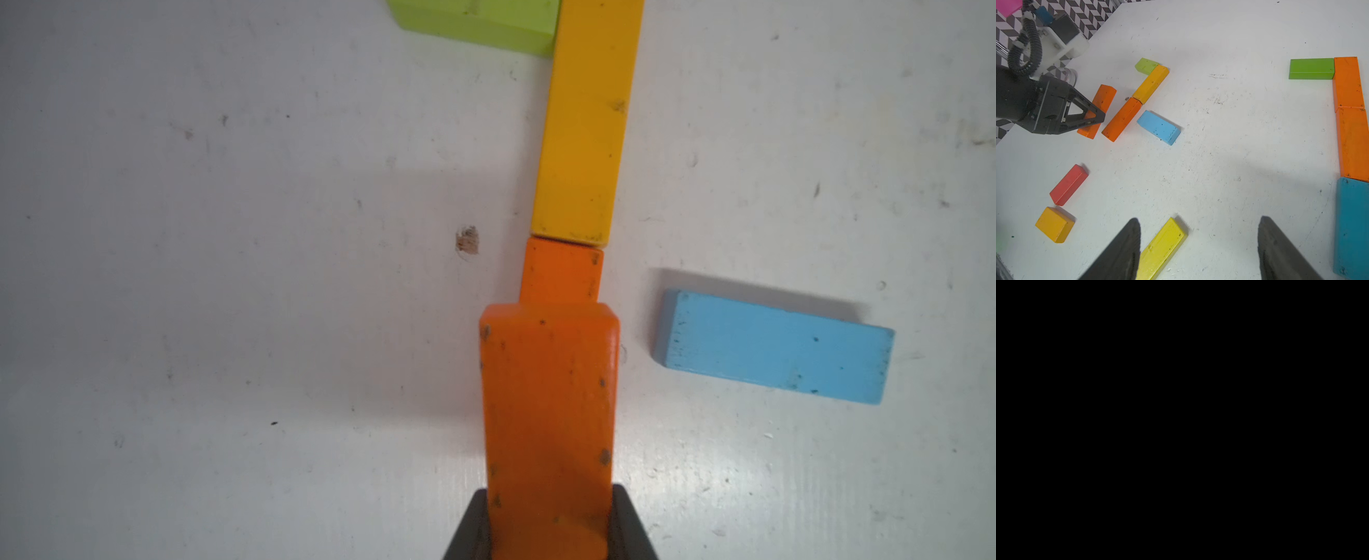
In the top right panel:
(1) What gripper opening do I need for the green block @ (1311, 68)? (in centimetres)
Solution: My estimate is 3.2 cm.
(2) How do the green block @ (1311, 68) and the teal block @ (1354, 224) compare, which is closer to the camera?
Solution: Looks like the teal block.
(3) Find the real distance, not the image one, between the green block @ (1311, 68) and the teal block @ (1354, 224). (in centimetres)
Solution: They're about 19.9 cm apart.
